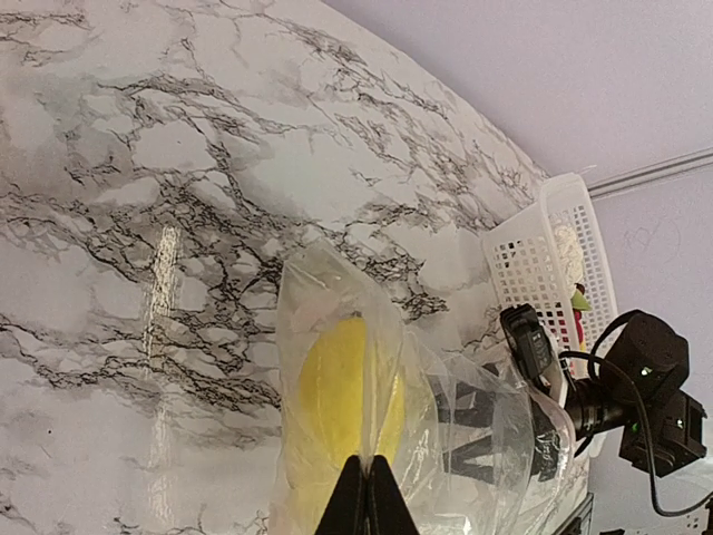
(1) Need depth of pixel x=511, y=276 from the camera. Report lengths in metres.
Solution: 0.414 m
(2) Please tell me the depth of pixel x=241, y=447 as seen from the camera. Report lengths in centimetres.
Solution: 21.4 cm
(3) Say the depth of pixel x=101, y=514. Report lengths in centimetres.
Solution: 14.6 cm
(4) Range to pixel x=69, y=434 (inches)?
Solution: 5.8 in
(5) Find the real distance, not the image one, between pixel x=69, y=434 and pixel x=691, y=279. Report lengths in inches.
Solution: 38.9 in
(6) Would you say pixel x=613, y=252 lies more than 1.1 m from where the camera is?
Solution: No
